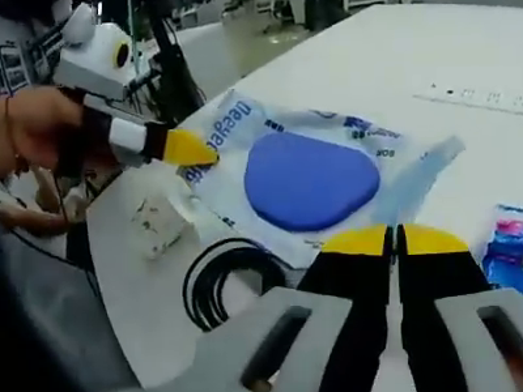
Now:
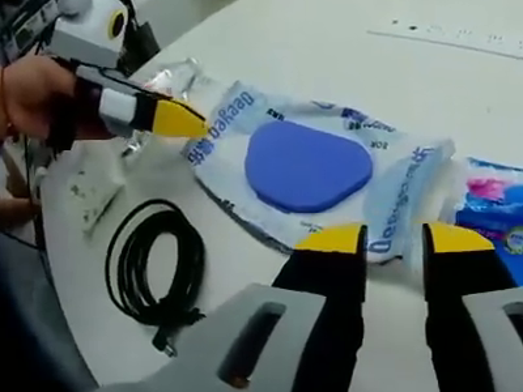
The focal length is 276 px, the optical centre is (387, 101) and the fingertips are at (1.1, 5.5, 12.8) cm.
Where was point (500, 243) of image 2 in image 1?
[519, 266]
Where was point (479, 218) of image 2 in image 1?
[504, 248]
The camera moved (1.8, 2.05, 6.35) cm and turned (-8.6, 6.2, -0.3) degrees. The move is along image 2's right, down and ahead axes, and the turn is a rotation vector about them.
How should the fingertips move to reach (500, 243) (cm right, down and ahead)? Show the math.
Same point in image 1: (519, 266)
Lens distortion: too large to triangulate
Depth by eye: about 13.9 cm
Right of the camera: about 6.7 cm
Down from the camera: about 8.5 cm
From the fingertips = (right, down, depth) - fingertips = (6.7, 8.5, 13.9) - (1.1, 5.5, 12.8) = (5.6, 3.0, 1.1) cm
Between the fingers? no
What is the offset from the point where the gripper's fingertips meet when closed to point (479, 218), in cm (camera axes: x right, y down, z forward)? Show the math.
Same point in image 1: (504, 248)
Lens distortion: too large to triangulate
Depth by eye: about 13.7 cm
Right of the camera: about 5.1 cm
Down from the camera: about 6.5 cm
From the fingertips = (right, down, depth) - fingertips = (5.1, 6.5, 13.7) - (1.1, 5.5, 12.8) = (4.0, 1.0, 0.9) cm
Between the fingers? maybe
